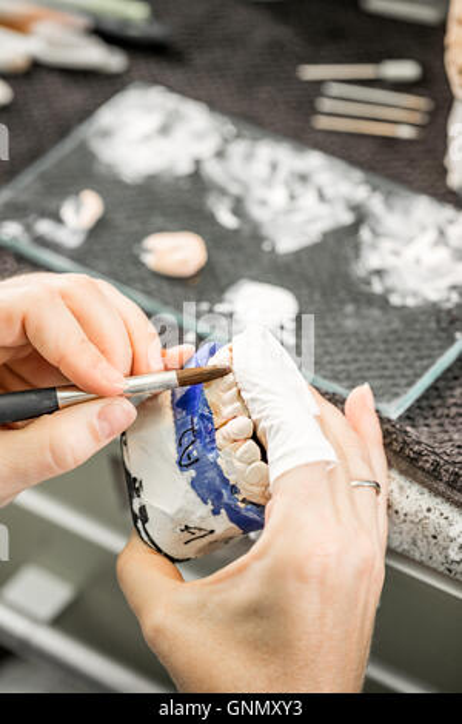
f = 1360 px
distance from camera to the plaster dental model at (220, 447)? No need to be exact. About 39 centimetres.
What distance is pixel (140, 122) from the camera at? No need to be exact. About 55 centimetres.
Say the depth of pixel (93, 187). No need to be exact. About 52 centimetres.
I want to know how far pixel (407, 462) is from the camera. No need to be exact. About 43 centimetres.
